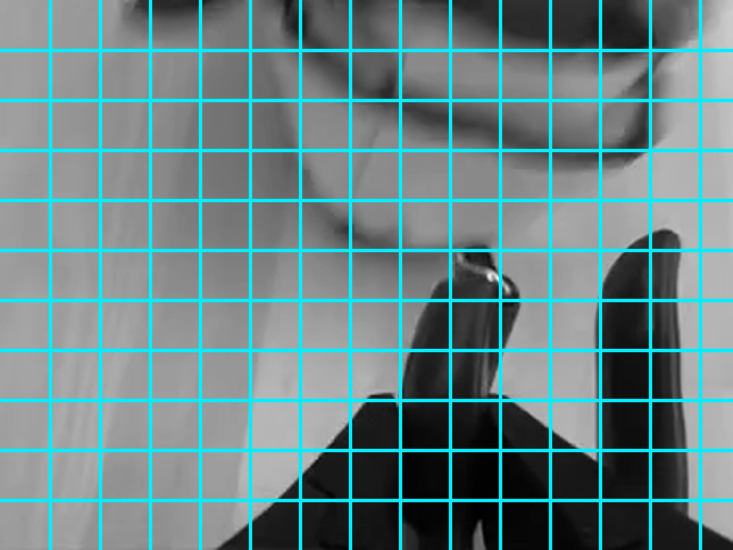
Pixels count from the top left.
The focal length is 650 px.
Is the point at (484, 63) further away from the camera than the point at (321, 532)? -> yes
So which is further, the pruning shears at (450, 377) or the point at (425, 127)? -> the point at (425, 127)
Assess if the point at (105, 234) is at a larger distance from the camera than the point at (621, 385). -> yes
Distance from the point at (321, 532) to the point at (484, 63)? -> 14.1 cm
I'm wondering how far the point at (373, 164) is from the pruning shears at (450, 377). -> 14.2 cm
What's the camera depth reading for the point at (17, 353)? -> 23.3 cm
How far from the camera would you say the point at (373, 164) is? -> 22.3 cm
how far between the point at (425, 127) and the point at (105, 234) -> 13.9 cm
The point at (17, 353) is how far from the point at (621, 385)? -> 21.2 cm
